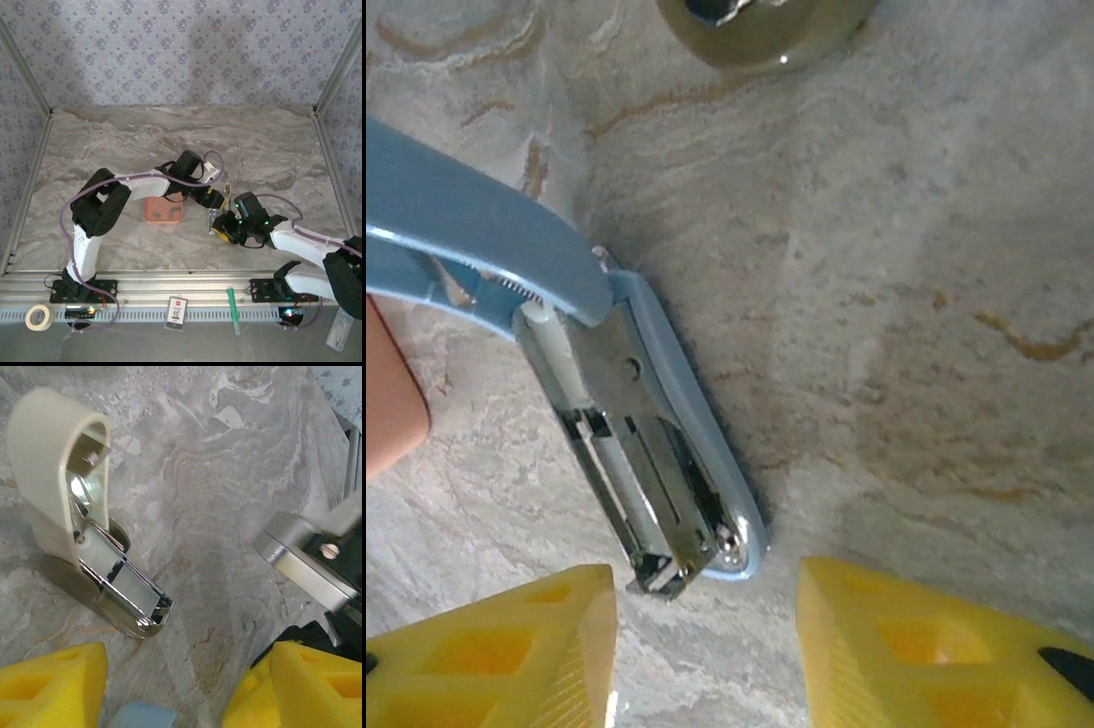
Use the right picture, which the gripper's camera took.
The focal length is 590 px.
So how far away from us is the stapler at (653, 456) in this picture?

9.5 centimeters.

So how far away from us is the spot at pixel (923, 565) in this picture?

8.8 centimeters.

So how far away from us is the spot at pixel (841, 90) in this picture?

6.7 centimeters.

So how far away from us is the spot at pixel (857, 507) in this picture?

9.1 centimeters.

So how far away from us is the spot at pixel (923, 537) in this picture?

8.6 centimeters.

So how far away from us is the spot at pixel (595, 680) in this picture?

7.9 centimeters.

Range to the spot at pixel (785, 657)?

11.8 centimeters.

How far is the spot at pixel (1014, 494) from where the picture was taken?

7.5 centimeters.

